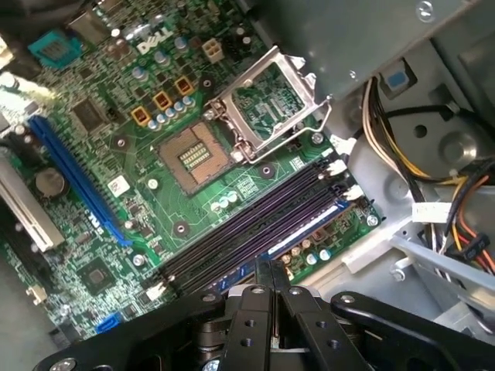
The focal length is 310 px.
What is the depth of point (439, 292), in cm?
21.3
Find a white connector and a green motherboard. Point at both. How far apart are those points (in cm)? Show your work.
White connector: pixel (212, 48), depth ≈ 20.2 cm
Green motherboard: pixel (162, 168), depth ≈ 21.9 cm
Offset across the image ≈ 8.7 cm
Depth offset = 21.9 − 20.2 = 1.7 cm
Total distance = √(offset across the image² + depth offset²) = √(8.7² + 1.7²) = 8.9 cm
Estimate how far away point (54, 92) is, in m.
0.21
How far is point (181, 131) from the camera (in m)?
0.21
